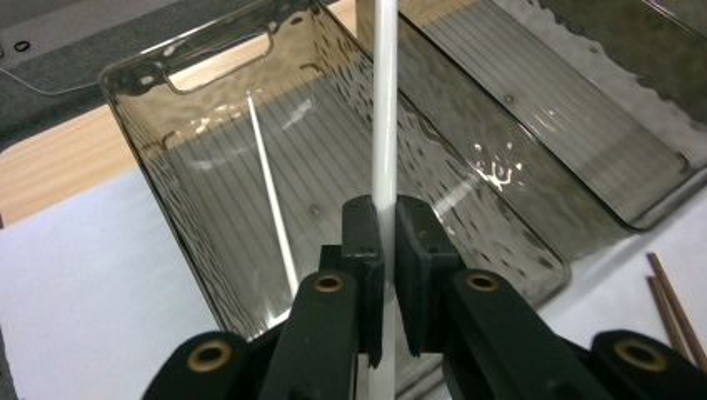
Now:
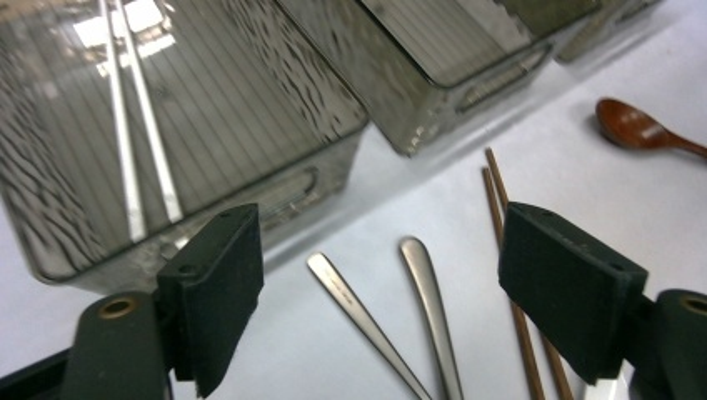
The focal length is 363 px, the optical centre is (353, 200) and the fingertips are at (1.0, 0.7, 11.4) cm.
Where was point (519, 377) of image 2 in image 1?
out of view
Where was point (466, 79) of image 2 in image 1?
[649, 208]
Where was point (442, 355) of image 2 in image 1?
out of view
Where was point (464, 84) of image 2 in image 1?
[649, 214]
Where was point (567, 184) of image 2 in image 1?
out of view
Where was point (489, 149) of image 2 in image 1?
[652, 254]
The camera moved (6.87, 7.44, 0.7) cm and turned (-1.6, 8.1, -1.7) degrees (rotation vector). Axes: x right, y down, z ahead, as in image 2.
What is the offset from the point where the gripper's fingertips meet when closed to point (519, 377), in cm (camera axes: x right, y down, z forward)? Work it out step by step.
In image 1: out of view, so can't triangulate
Estimated depth ≈ 21.6 cm
Right of the camera = (x - centre x) × depth / focal length = (519 - 353) × 21.6 / 363 = 9.9 cm
Down from the camera = (y - centre y) × depth / focal length = (377 - 200) × 21.6 / 363 = 10.5 cm
Offset = (right, down, depth) - fingertips = (9.9, 10.5, 21.6) - (1.0, 0.7, 11.4) = (8.9, 9.8, 10.2) cm
Is that point where the fingertips would close? no
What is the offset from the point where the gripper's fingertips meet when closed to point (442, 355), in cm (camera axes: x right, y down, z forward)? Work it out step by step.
In image 1: out of view, so can't triangulate
Estimated depth ≈ 20.8 cm
Right of the camera = (x - centre x) × depth / focal length = (442 - 353) × 20.8 / 363 = 5.1 cm
Down from the camera = (y - centre y) × depth / focal length = (355 - 200) × 20.8 / 363 = 8.9 cm
Offset = (right, down, depth) - fingertips = (5.1, 8.9, 20.8) - (1.0, 0.7, 11.4) = (4.1, 8.2, 9.4) cm
Is that point where the fingertips would close? no
